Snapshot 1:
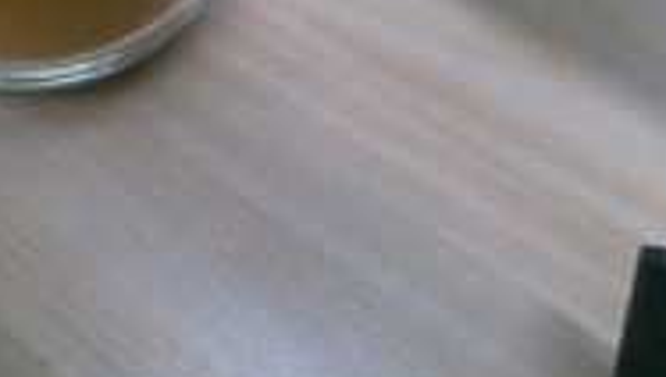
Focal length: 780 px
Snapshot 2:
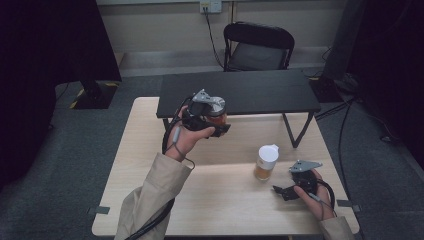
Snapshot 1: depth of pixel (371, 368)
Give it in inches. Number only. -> 5
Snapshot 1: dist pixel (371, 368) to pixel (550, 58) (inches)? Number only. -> 3
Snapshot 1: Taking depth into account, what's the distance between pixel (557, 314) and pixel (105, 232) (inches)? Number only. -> 3
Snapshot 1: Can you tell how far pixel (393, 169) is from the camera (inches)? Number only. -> 6
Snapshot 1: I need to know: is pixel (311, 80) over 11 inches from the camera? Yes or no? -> No.
